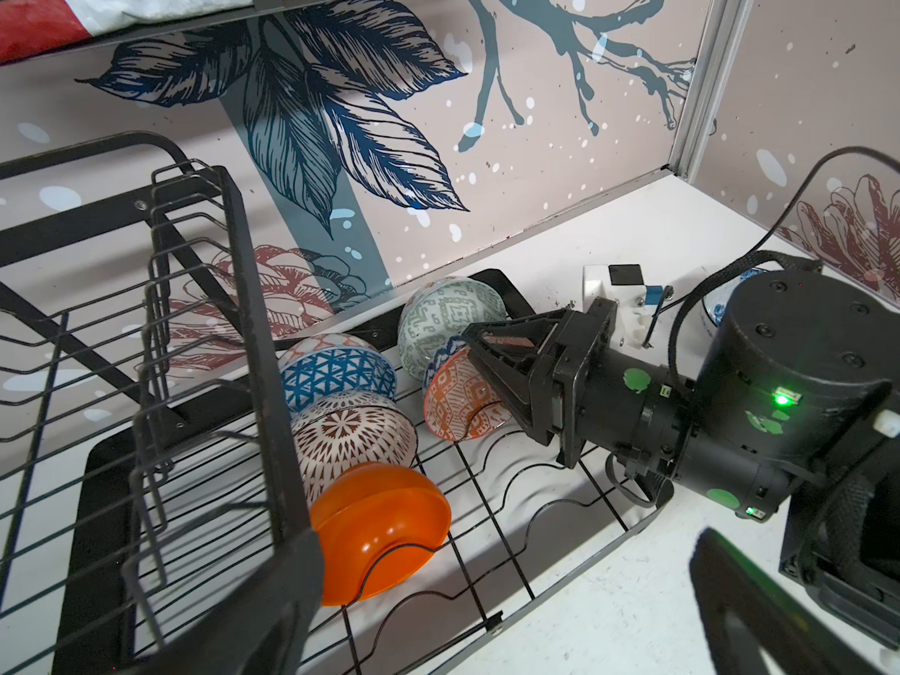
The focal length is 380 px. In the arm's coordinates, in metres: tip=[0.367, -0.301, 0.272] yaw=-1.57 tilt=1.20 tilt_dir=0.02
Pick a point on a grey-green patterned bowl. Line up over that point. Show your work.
Grey-green patterned bowl: pixel (446, 319)
Where the gripper would land: (516, 647)
Error right in the picture: about -0.070 m
Error up in the picture: about 0.273 m
Picture right, in the arm's axes = (cos(yaw), sin(yaw)) = (cos(-1.57), sin(-1.57)) = (0.001, -1.000)
Picture up, in the arm's axes = (-sin(yaw), cos(yaw)) = (1.000, 0.001)
Move = error right * picture right + error up * picture up = -0.070 * (0.001, -1.000) + 0.273 * (1.000, 0.001) = (0.273, 0.070) m
Target = tip + move = (0.367, -0.301) + (0.273, 0.070) = (0.640, -0.231) m
Distance to move = sqrt(0.273^2 + 0.070^2) = 0.282 m
Lined up before the move (within 0.02 m)? 0.282 >= 0.02, so no
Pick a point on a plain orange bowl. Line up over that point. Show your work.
Plain orange bowl: pixel (378, 525)
Where the gripper would land: (516, 647)
Error right in the picture: about -0.101 m
Error up in the picture: about 0.066 m
Picture right, in the arm's axes = (cos(yaw), sin(yaw)) = (cos(-1.57), sin(-1.57)) = (0.001, -1.000)
Picture up, in the arm's axes = (-sin(yaw), cos(yaw)) = (1.000, 0.001)
Move = error right * picture right + error up * picture up = -0.101 * (0.001, -1.000) + 0.066 * (1.000, 0.001) = (0.066, 0.101) m
Target = tip + move = (0.367, -0.301) + (0.066, 0.101) = (0.433, -0.200) m
Distance to move = sqrt(0.066^2 + 0.101^2) = 0.121 m
Lined up before the move (within 0.02 m)? 0.121 >= 0.02, so no
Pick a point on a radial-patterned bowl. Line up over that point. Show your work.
Radial-patterned bowl: pixel (352, 436)
Where the gripper would land: (516, 647)
Error right in the picture: about -0.147 m
Error up in the picture: about 0.145 m
Picture right, in the arm's axes = (cos(yaw), sin(yaw)) = (cos(-1.57), sin(-1.57)) = (0.001, -1.000)
Picture up, in the arm's axes = (-sin(yaw), cos(yaw)) = (1.000, 0.001)
Move = error right * picture right + error up * picture up = -0.147 * (0.001, -1.000) + 0.145 * (1.000, 0.001) = (0.145, 0.147) m
Target = tip + move = (0.367, -0.301) + (0.145, 0.147) = (0.512, -0.154) m
Distance to move = sqrt(0.145^2 + 0.147^2) = 0.206 m
Lined up before the move (within 0.02 m)? 0.206 >= 0.02, so no
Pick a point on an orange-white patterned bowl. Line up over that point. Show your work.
Orange-white patterned bowl: pixel (462, 403)
Where the gripper would land: (516, 647)
Error right in the picture: about -0.045 m
Error up in the picture: about 0.169 m
Picture right, in the arm's axes = (cos(yaw), sin(yaw)) = (cos(-1.57), sin(-1.57)) = (0.001, -1.000)
Picture up, in the arm's axes = (-sin(yaw), cos(yaw)) = (1.000, 0.001)
Move = error right * picture right + error up * picture up = -0.045 * (0.001, -1.000) + 0.169 * (1.000, 0.001) = (0.169, 0.045) m
Target = tip + move = (0.367, -0.301) + (0.169, 0.045) = (0.536, -0.256) m
Distance to move = sqrt(0.169^2 + 0.045^2) = 0.175 m
Lined up before the move (within 0.02 m)? 0.175 >= 0.02, so no
